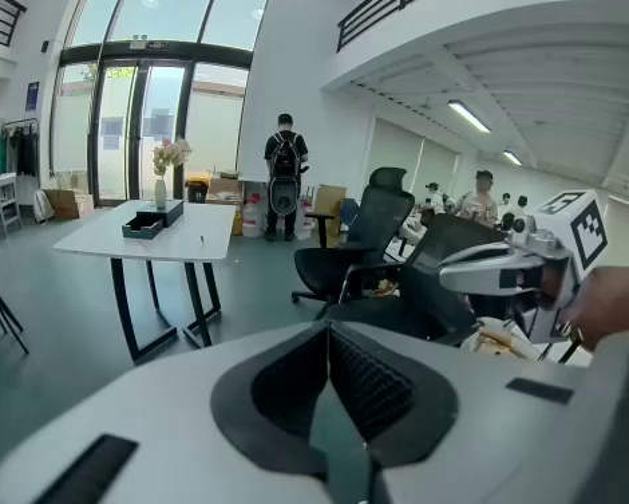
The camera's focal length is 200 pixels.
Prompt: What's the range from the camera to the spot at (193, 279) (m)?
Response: approximately 0.845 meters

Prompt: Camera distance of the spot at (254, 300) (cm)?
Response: approximately 162.5 centimeters

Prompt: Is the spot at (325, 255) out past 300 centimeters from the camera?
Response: nope

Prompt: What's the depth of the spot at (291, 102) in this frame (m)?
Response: approximately 2.737 meters

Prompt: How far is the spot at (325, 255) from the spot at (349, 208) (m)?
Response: approximately 2.515 meters

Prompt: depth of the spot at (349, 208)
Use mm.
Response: approximately 3785 millimeters

